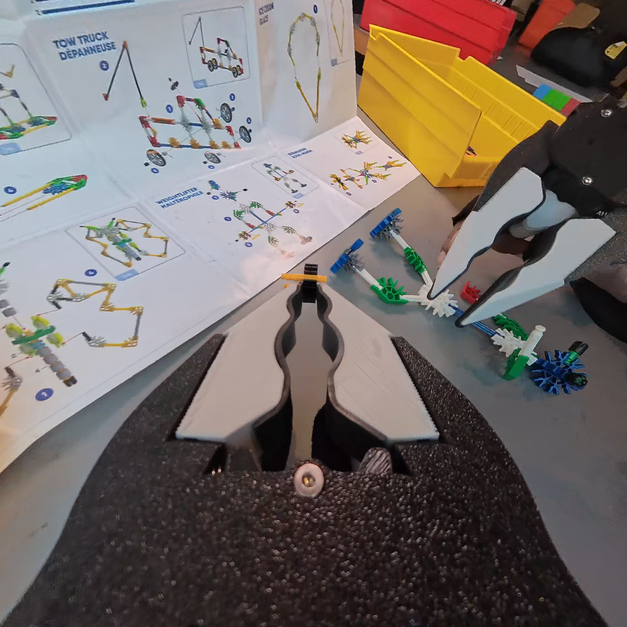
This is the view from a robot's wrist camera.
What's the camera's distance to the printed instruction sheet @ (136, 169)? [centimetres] The printed instruction sheet @ (136, 169) sits about 25.2 centimetres away.
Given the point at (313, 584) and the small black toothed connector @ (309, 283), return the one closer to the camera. The point at (313, 584) sits closer.
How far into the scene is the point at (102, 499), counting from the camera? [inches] Close to 2.1 inches.
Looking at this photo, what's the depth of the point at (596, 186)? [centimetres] Maybe 16.3 centimetres.
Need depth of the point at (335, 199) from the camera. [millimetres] 316 millimetres or so.
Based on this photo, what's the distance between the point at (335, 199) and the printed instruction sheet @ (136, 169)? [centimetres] It comes to 20.7 centimetres.
